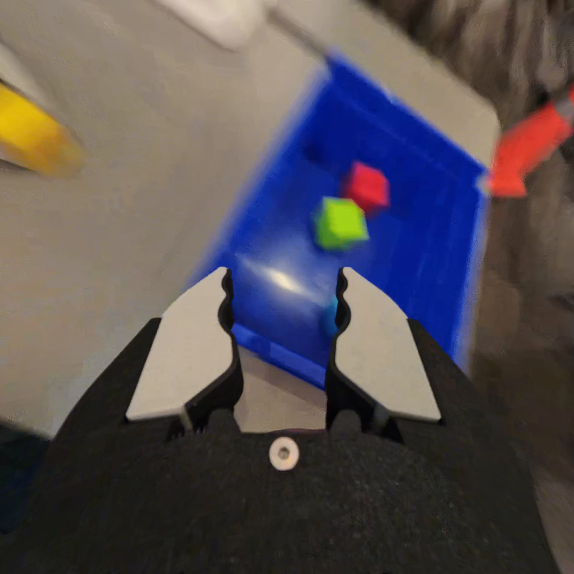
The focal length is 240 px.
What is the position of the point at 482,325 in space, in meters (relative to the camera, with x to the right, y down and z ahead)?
(1.047, 0.204, 1.289)

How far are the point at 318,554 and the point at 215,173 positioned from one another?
32.2 centimetres

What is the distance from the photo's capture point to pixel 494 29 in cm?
203.7

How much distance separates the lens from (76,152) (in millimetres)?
250

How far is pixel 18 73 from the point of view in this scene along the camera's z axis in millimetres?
207

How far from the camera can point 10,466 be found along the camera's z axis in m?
0.251

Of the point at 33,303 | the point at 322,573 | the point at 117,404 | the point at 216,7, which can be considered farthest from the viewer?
the point at 216,7

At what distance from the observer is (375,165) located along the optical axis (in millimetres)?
318

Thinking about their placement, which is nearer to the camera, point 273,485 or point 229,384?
point 273,485

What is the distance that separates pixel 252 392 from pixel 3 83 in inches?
14.13

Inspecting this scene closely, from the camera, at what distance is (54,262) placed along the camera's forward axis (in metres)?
0.225

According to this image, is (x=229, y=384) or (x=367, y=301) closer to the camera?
(x=229, y=384)

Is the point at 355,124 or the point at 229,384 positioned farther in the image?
the point at 355,124

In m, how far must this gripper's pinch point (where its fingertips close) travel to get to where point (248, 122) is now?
0.276

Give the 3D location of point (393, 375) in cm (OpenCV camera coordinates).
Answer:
(3.1, 2.6, 7.0)

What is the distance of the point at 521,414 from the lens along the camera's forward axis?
121.9cm

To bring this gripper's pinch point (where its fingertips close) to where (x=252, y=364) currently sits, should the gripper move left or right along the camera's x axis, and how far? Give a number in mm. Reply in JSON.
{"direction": "left", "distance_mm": 36}

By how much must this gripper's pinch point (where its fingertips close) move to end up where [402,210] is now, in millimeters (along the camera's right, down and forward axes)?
(170, -103, 210)

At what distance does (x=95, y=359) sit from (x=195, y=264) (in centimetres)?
12.5

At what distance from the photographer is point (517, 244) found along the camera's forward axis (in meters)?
1.521

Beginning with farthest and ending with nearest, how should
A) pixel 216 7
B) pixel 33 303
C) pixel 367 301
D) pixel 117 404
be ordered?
1. pixel 216 7
2. pixel 33 303
3. pixel 367 301
4. pixel 117 404

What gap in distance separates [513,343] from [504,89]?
199.1 centimetres

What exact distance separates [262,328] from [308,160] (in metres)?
0.238

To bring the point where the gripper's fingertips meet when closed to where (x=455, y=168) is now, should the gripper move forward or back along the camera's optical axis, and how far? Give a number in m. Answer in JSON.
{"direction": "forward", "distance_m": 0.141}

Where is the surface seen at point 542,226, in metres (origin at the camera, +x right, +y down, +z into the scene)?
(1.741, -0.412, 1.639)

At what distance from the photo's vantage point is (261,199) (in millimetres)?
214

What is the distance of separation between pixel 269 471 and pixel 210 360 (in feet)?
0.117
